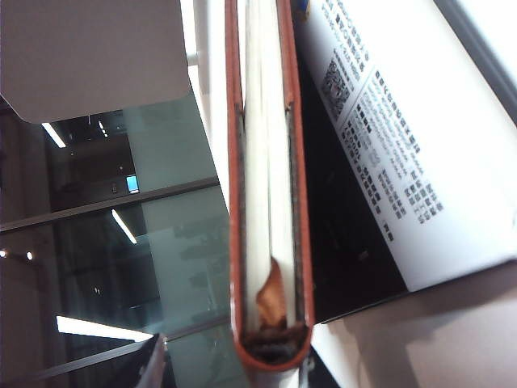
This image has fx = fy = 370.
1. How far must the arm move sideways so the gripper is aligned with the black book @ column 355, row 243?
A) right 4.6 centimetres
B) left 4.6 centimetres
A
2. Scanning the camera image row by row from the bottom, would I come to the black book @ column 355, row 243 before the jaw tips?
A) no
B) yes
A
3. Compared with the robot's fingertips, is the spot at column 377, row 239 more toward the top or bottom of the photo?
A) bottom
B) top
B
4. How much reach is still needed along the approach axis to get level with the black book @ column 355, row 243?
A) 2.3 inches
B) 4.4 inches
A
